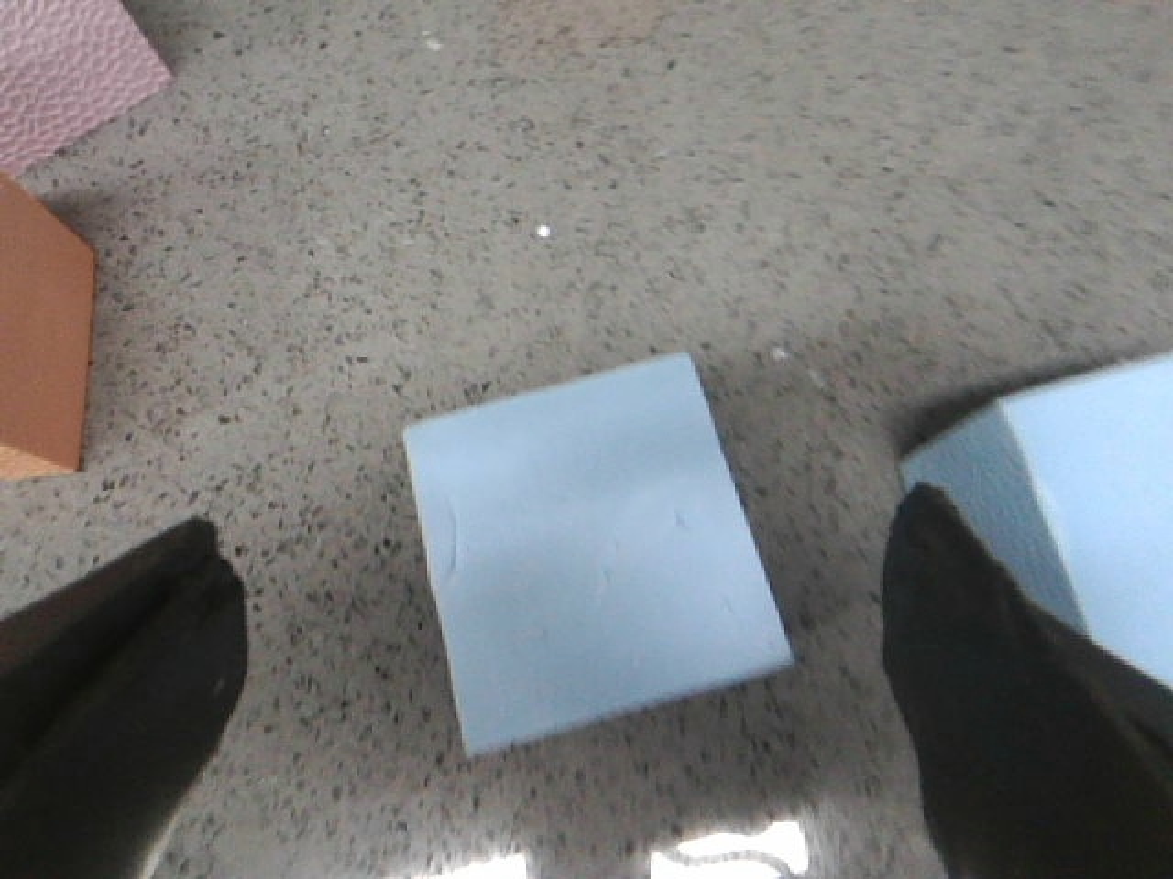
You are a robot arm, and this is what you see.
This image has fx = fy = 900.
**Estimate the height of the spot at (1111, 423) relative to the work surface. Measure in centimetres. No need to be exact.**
6 cm

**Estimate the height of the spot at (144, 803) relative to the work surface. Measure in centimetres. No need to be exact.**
14 cm

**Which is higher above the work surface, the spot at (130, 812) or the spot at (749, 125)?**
the spot at (130, 812)

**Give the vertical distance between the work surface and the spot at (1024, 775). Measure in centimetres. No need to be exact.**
14 cm

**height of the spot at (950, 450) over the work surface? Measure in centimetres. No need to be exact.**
3 cm

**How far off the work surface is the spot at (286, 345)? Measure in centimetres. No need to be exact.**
0 cm

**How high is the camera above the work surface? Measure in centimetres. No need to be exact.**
22 cm

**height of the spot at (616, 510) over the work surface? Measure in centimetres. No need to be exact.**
6 cm

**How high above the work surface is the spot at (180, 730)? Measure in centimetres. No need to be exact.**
14 cm

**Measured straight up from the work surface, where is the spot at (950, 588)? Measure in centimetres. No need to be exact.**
13 cm

